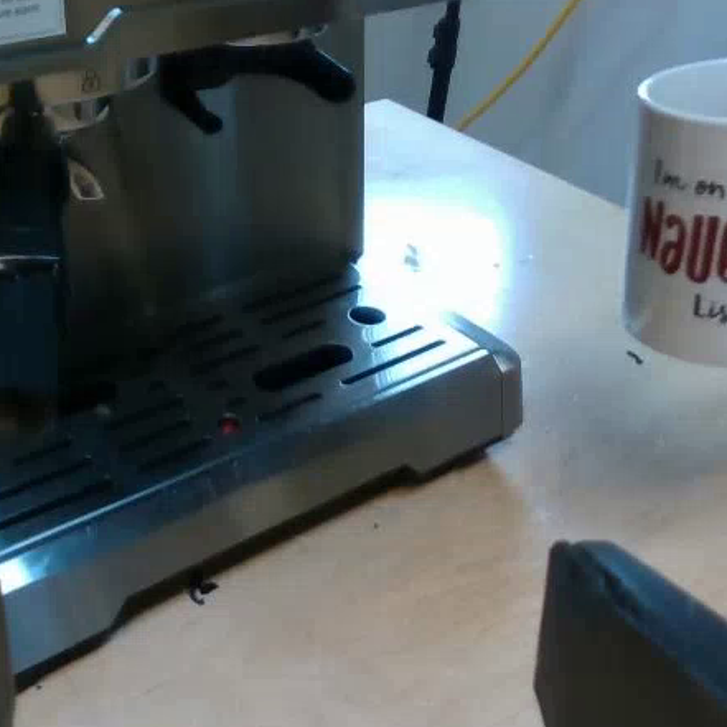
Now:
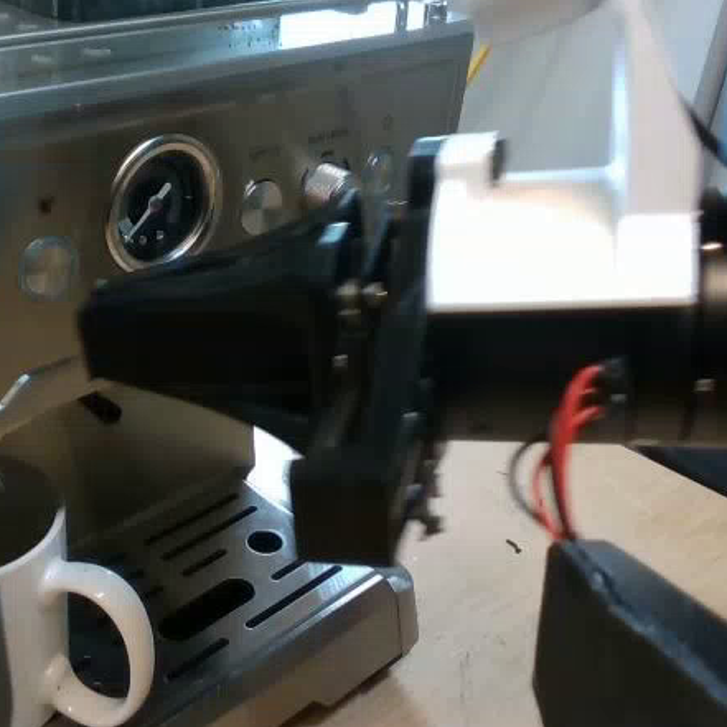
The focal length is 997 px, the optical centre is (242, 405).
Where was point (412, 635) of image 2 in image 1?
[515, 416]
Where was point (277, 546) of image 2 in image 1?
[380, 320]
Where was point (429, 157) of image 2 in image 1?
out of view
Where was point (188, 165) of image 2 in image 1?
out of view
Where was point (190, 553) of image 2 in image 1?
[289, 320]
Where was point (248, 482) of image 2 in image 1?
[355, 265]
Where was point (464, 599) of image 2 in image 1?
[574, 400]
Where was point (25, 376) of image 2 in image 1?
[117, 10]
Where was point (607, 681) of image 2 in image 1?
on the gripper
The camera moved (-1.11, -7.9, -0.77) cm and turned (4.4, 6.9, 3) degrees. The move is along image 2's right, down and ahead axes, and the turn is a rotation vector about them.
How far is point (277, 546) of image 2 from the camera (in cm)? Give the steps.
Same point in image 1: (380, 320)
Lens distortion: small
Without the rotation = (380, 320) rotated by (-4.4, -6.9, -3) degrees = (256, 393)
Parallax in y = 393 − 546 = -153 px
Pixels from centre = 393 − 405 = -12 px
Depth = (focal length × move down − pixels from centre × move ahead) / parallax = (997 × (-7.9) − (-12) × (-0.77)) / (-153) = (-7876.3 − 9.24) / (-153) = -7885.54 / (-153) = 51.5 cm
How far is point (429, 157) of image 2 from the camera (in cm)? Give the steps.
Same point in image 1: out of view, so can't triangulate
Estimated depth ≈ 21.1 cm
